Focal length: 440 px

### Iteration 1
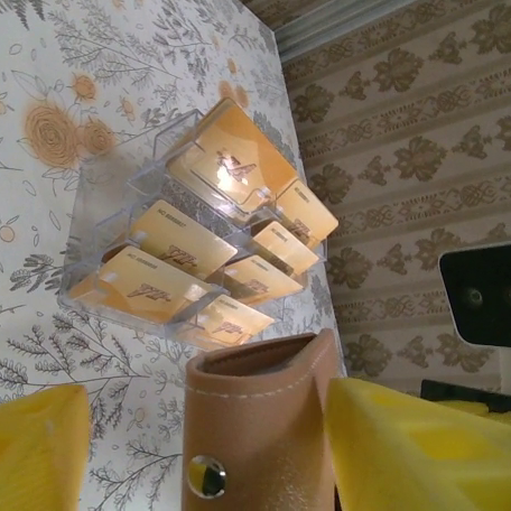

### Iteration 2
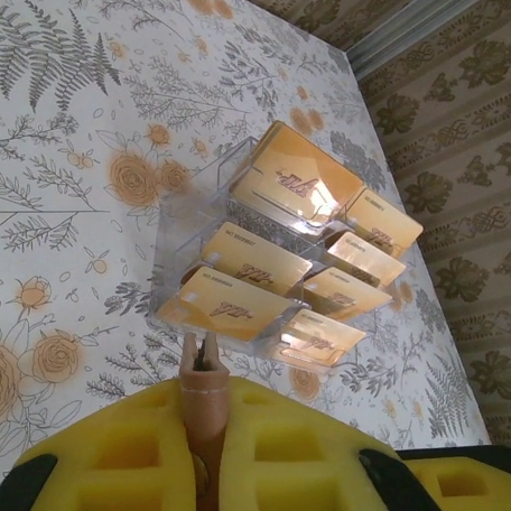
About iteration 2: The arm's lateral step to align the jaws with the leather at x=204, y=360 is 0.1cm to the left.
